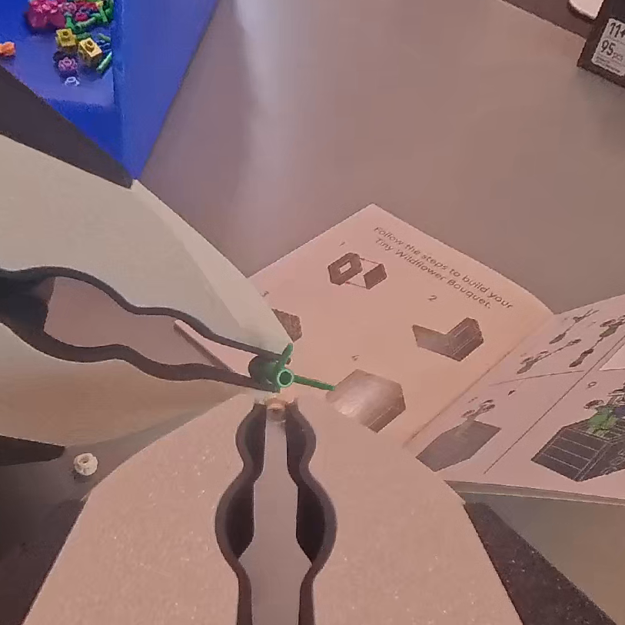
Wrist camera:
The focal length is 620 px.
direct distance the point at <10, 455>–the point at <50, 399> (mm) = 16
measured distance the point at <436, 344> to the point at <232, 185> (mm) = 133
the point at <74, 320> to the point at <409, 231> dist (mm) = 155
the point at <495, 27> compared to the point at <232, 185>, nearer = point at <232, 185>
the point at <10, 455>-the point at <436, 344> closer to camera = point at <10, 455>
